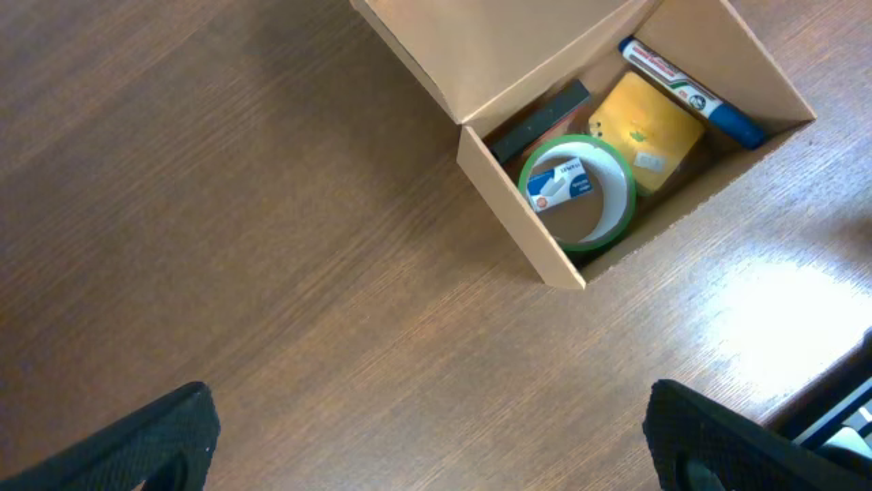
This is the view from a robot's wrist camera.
Query: To aim at the blue cap located at 725,117, where should the TCP go, across and up or down, in centimetres? Just the number. Use signs: + is left and up.
Result: (-21.7, +1.4)
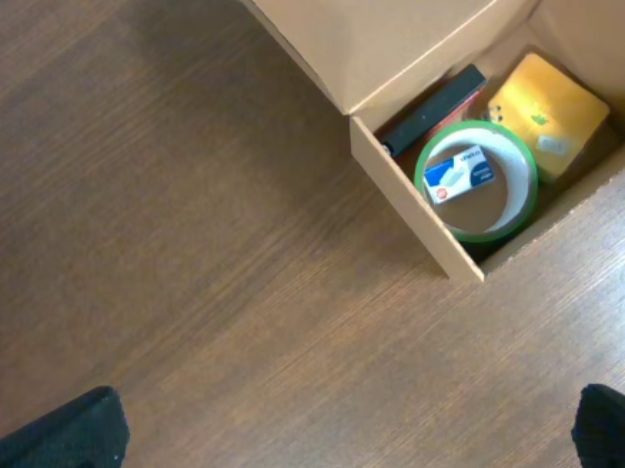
Query: To aim at the box located at 375,39, where should the TCP go, across and up or down, in centimetres? Just the number. Positive means left and up.
Result: (-1.2, +6.0)
